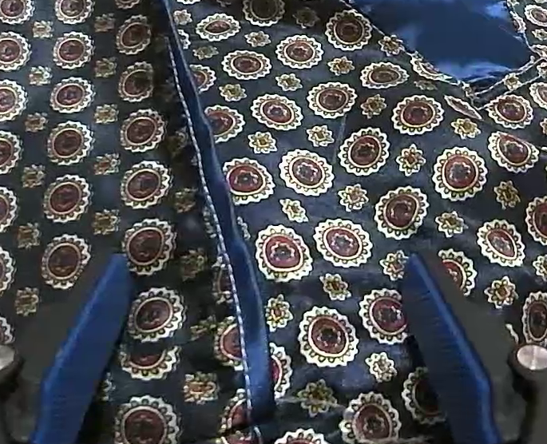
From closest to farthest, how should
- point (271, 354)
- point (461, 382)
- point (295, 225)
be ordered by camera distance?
point (461, 382), point (271, 354), point (295, 225)

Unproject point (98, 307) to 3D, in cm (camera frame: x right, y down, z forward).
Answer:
(-3.4, 1.8, 9.2)

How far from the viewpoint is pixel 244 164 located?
5.21 inches

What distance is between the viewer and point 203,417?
102 mm

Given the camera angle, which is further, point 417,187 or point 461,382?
point 417,187

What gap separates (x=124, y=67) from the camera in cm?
15.2

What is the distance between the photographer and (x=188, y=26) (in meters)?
0.163

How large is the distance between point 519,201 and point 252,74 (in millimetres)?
90

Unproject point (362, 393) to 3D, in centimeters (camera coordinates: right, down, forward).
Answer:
(2.0, 3.9, 10.5)

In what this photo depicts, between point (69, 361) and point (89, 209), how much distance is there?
61 millimetres

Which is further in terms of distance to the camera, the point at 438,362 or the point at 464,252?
the point at 464,252

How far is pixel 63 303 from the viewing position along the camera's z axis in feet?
0.290

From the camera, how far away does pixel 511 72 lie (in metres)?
0.153

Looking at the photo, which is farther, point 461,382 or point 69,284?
point 69,284

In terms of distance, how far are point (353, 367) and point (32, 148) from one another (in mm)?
111

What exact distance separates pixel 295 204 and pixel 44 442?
0.086 meters

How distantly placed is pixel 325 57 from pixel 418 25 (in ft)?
0.121

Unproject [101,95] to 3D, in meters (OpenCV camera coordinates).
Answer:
(-0.056, -0.039, 0.148)

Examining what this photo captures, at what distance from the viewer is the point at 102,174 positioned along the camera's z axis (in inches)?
5.32

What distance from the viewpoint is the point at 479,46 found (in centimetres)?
15.8

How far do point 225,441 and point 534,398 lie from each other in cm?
6.3

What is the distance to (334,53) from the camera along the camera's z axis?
15.7cm

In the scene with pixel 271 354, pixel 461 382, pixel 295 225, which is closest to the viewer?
pixel 461 382
